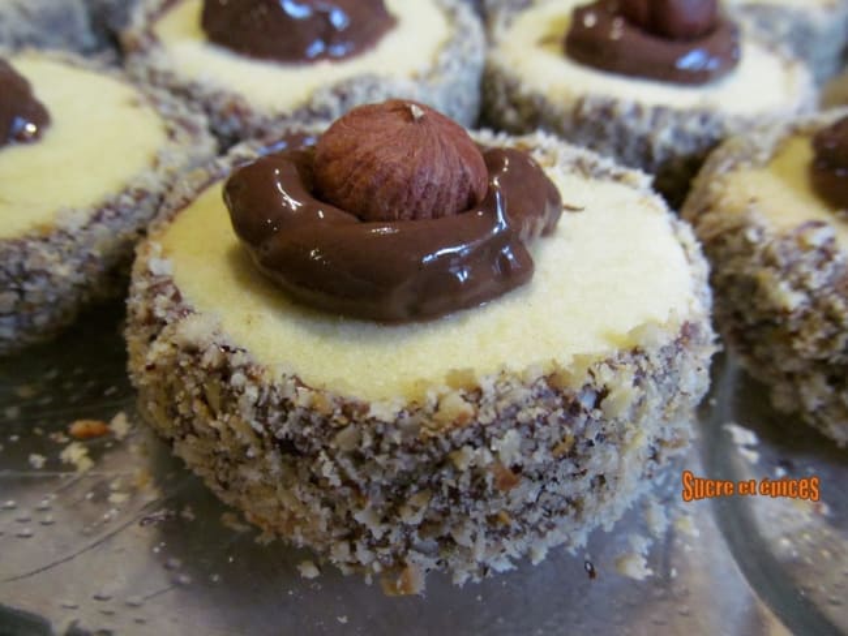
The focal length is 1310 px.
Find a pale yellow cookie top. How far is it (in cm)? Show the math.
Position in the image: (509, 334)
Endpoints: (188, 303), (693, 287)
Size in pixels = √((693 - 188)² + (303 - 287)²) = 505 px
True size ≈ 4.0 cm
Distance = focal length · true size / size in pixels = 1310 · 4.0 / 505 = 10.4 cm
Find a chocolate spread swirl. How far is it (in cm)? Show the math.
Position in the image: (392, 249)
Endpoints: (235, 231), (551, 231)
Size in pixels = 551 - 235 = 316 px
True size ≈ 2.4 cm
Distance = focal length · true size / size in pixels = 1310 · 2.4 / 316 = 9.9 cm
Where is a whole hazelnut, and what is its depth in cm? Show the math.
Position in the image: (399, 163)
Endpoints: (316, 157), (487, 171)
Size in pixels = √((487 - 316)² + (171 - 157)²) = 172 px
True size ≈ 1.4 cm
Distance = focal length · true size / size in pixels = 1310 · 1.4 / 172 = 10.7 cm
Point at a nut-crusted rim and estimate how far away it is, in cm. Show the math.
Position in the image: (419, 450)
Endpoints: (142, 408), (685, 439)
Size in pixels = √((685 - 142)² + (439 - 408)²) = 544 px
True size ≈ 4.2 cm
Distance = focal length · true size / size in pixels = 1310 · 4.2 / 544 = 10.1 cm
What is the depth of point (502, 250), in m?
0.102
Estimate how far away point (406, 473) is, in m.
0.099
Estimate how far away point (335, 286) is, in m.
0.099
